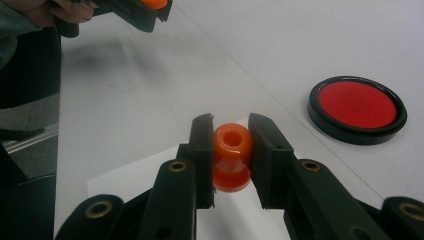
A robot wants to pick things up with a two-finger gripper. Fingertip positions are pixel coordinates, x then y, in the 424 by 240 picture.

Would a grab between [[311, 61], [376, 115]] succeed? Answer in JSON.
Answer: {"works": false, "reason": "finger_hits_object"}

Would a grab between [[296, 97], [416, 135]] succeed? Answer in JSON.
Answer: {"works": true}

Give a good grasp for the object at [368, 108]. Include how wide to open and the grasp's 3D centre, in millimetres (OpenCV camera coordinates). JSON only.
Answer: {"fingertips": [[299, 92], [417, 134]], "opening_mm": 90, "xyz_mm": [117, -8, 181]}

